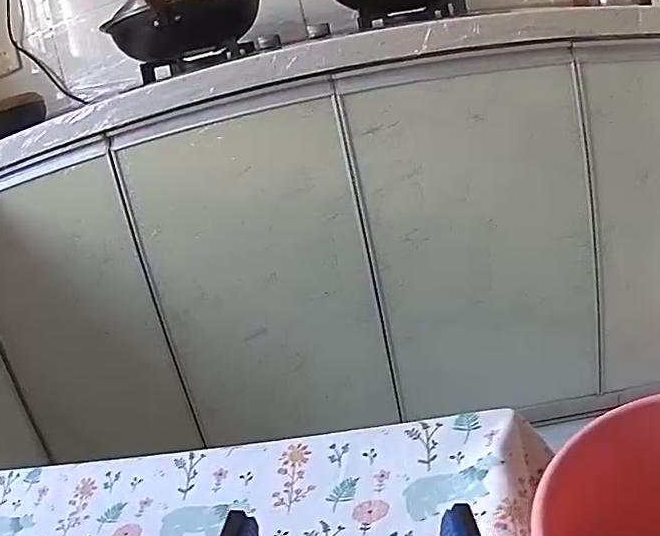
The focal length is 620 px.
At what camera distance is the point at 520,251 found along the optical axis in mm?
1032

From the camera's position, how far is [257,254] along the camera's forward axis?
3.486 feet

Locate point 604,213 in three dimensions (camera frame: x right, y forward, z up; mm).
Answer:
(473, 997, 107)

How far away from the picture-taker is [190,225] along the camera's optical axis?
3.455ft

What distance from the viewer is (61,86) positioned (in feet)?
4.99

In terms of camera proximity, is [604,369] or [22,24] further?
[22,24]

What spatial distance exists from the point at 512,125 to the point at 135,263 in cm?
69.2

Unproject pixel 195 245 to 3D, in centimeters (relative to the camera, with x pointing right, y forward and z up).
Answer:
(-23.4, 106.3, 4.3)

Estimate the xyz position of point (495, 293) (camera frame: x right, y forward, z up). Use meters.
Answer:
(0.291, 1.060, -0.041)

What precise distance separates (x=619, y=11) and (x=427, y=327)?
2.144ft

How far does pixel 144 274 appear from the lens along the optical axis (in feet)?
3.56

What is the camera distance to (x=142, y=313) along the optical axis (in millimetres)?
1107

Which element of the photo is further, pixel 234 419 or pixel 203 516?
pixel 234 419

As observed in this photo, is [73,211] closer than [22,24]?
Yes

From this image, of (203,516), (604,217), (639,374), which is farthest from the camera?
(639,374)

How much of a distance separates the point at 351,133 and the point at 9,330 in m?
0.77

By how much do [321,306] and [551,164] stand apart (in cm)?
46.8

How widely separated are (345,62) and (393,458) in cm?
71.0

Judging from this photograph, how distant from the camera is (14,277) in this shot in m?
1.10

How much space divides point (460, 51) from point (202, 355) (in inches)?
27.75

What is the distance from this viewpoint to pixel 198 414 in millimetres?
1173

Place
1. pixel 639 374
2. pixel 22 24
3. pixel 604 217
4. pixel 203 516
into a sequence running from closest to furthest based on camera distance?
pixel 203 516 → pixel 604 217 → pixel 639 374 → pixel 22 24

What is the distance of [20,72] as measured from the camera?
1521 mm
